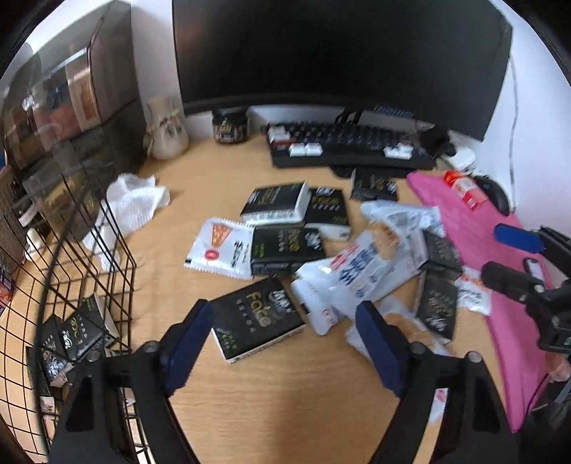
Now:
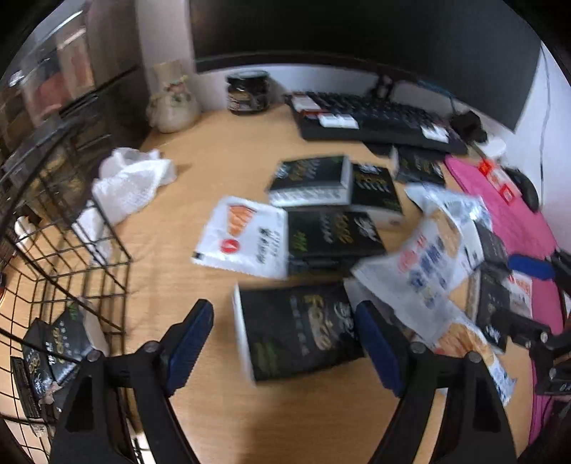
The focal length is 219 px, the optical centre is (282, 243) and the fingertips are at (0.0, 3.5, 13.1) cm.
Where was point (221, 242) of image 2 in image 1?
[205, 252]
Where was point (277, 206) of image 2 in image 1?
[248, 225]
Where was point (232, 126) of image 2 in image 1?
[216, 154]
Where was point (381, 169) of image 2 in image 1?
[335, 191]
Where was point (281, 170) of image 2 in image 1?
[252, 196]
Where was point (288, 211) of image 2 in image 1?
[255, 228]
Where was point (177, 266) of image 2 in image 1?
[172, 269]
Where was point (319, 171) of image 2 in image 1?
[279, 197]
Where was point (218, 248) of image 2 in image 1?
[203, 256]
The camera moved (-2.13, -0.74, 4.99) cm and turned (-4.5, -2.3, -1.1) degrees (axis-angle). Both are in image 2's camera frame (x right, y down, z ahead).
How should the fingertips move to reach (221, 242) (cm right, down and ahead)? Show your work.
Match in image 1: (205, 252)
Lens distortion: small
With the camera's turn undone = (205, 252) rotated by (4.5, 2.3, 1.1) degrees = (215, 233)
Disparity in y = 233 − 242 = -9 px, too small to triangulate
Depth by eye ≈ 14.5 cm
Right of the camera = (x − centre x) × depth ÷ focal length = (221 − 282) × 14.5 ÷ 219 = -4.0 cm
Down from the camera = (y − centre y) × depth ÷ focal length = (242 − 243) × 14.5 ÷ 219 = -0.1 cm
From the fingertips = (right, down, depth) − fingertips = (-4.0, -0.1, 14.5) − (0.0, 3.5, 13.1) = (-4.0, -3.6, 1.4) cm
Is that point where the fingertips would close? no
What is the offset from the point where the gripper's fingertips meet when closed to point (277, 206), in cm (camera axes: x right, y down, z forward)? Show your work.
Match in image 1: (248, 225)
Lens distortion: small
With the camera's turn undone = (248, 225) rotated by (4.5, 2.3, 1.1) degrees = (257, 207)
Disparity in x = 257 − 277 = -20 px
Pixels from centre = 257 − 282 = -25 px
Depth = (focal length × move right − pixels from centre × move ahead) ÷ disparity = (219 × (-2.13) − (-25) × 4.99) ÷ (-20) = (-466.47 − (-124.75)) ÷ (-20) = -341.72 ÷ (-20) = 17.1 cm
Right of the camera = (x − centre x) × depth ÷ focal length = (277 − 282) × 17.1 ÷ 219 = -0.4 cm
Down from the camera = (y − centre y) × depth ÷ focal length = (206 − 243) × 17.1 ÷ 219 = -2.9 cm
From the fingertips = (right, down, depth) − fingertips = (-0.4, -2.9, 17.1) − (0.0, 3.5, 13.1) = (-0.4, -6.4, 4.0) cm
Is that point where the fingertips would close? no
